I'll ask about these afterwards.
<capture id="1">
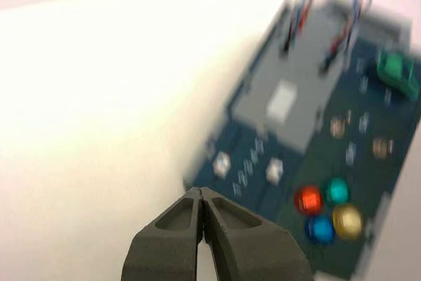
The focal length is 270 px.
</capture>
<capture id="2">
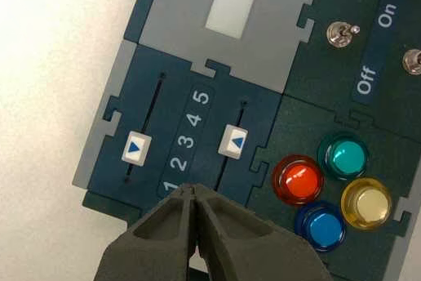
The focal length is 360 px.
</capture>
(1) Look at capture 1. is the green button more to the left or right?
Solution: Right
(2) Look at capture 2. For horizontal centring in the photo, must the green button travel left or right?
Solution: Left
